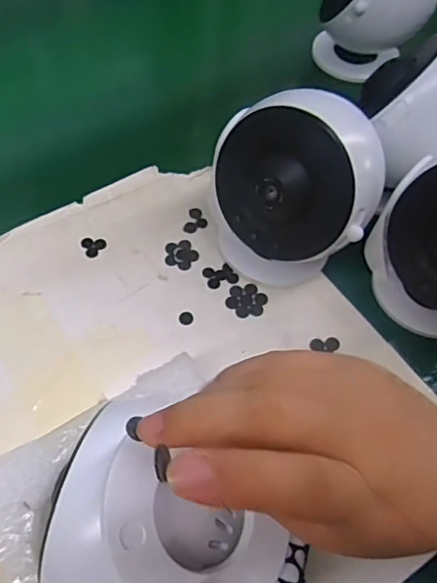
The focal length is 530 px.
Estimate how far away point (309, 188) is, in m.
0.33
